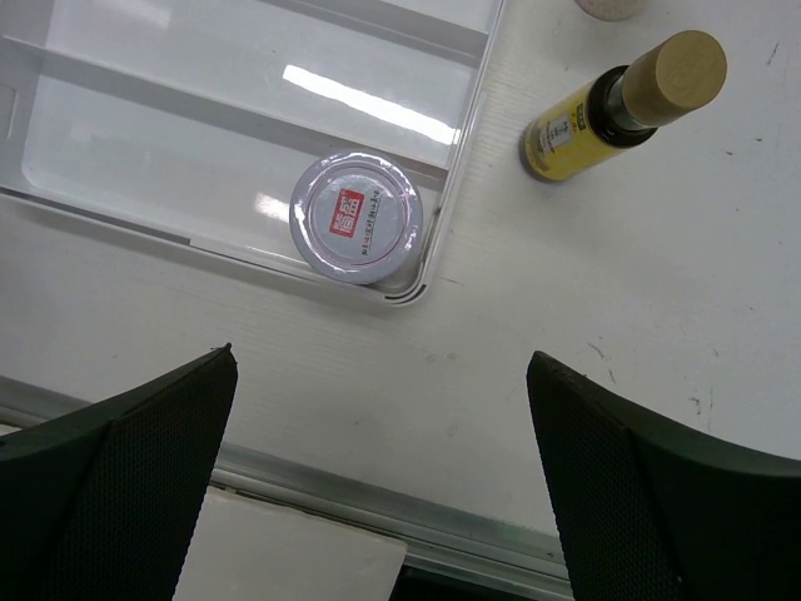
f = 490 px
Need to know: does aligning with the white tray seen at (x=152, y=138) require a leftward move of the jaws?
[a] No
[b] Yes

[b] Yes

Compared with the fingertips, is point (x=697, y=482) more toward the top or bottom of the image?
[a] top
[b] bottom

[b] bottom

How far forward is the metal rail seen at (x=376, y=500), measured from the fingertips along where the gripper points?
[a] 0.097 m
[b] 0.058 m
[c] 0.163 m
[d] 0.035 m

[d] 0.035 m

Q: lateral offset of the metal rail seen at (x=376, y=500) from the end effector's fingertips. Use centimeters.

Left: 1.2 cm.

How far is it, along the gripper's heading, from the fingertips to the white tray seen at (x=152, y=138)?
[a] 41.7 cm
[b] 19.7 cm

[b] 19.7 cm

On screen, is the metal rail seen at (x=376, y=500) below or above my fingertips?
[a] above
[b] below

[b] below

